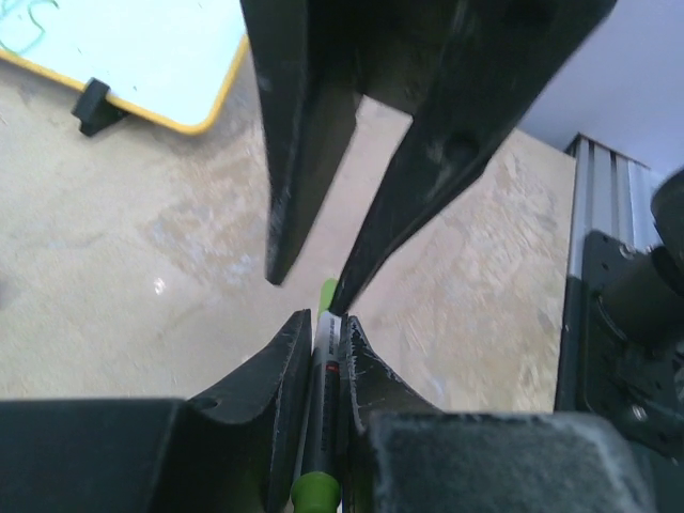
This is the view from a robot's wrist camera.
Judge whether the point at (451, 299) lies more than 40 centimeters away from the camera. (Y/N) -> N
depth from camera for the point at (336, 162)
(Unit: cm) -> 15.5 centimeters
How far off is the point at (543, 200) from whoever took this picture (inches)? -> 16.8 inches
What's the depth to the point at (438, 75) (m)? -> 0.088 meters
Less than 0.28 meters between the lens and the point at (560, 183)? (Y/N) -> N
